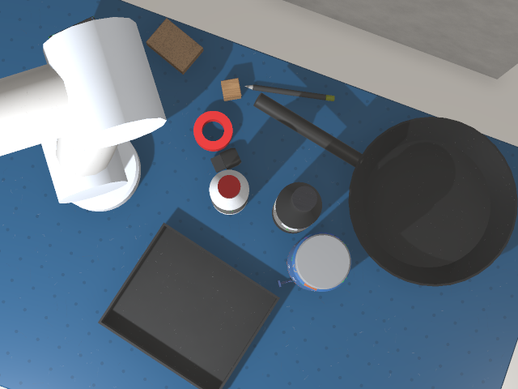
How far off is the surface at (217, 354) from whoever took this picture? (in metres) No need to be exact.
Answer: Close to 1.3 m.
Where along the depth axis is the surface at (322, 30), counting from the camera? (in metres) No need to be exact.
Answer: The surface at (322, 30) sits about 2.2 m away.
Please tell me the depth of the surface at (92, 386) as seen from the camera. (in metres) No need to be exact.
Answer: Roughly 1.3 m from the viewpoint.
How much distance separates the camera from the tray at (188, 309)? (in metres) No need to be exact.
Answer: Maybe 1.3 m.
